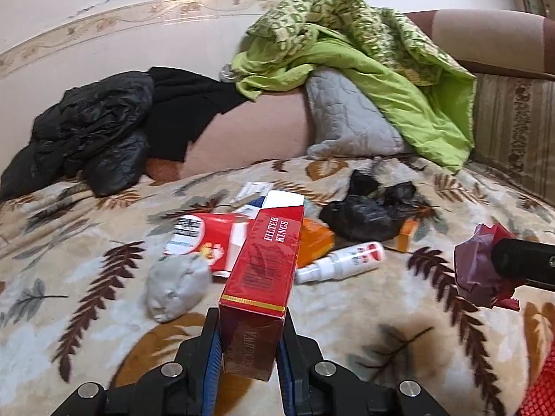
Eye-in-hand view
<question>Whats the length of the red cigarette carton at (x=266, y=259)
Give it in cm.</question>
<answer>8.1 centimetres or so.</answer>
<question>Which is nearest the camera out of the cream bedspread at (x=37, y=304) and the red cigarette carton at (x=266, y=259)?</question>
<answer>The closer one is the red cigarette carton.</answer>
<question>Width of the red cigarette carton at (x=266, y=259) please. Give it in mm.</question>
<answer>About 23 millimetres across.</answer>
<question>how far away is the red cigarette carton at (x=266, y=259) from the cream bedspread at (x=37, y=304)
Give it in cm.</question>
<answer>Somewhere around 30.0 centimetres.</answer>
